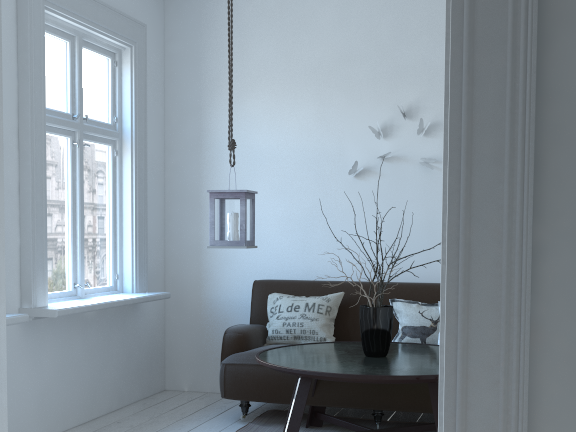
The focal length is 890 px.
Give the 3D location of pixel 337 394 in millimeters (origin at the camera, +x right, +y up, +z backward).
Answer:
(285, -1026, -5041)

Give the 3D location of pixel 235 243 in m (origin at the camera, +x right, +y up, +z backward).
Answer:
(-0.29, -0.15, -4.83)

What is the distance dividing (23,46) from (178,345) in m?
2.57

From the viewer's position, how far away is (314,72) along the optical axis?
6140 millimetres

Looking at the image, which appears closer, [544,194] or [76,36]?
[544,194]

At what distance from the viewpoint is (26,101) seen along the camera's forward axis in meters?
4.64

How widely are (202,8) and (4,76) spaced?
7.05ft

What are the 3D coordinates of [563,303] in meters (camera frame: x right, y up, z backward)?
(0.58, -0.18, -1.86)

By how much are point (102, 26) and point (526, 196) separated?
410cm

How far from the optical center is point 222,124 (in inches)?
249

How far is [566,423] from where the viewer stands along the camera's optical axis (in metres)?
1.85

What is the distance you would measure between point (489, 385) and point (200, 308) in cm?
463

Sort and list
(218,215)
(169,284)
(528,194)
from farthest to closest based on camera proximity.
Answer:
(169,284)
(218,215)
(528,194)

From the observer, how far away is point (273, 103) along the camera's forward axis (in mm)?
6217

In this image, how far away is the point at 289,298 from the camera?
5.76 meters

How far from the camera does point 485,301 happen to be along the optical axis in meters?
1.85

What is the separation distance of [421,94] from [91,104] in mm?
2133

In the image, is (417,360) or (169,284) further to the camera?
(169,284)

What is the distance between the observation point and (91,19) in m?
5.29

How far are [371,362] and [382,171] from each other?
6.10 feet

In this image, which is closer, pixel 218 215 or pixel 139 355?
pixel 218 215

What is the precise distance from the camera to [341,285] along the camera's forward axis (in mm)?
5830

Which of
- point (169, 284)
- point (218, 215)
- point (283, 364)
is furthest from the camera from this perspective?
point (169, 284)
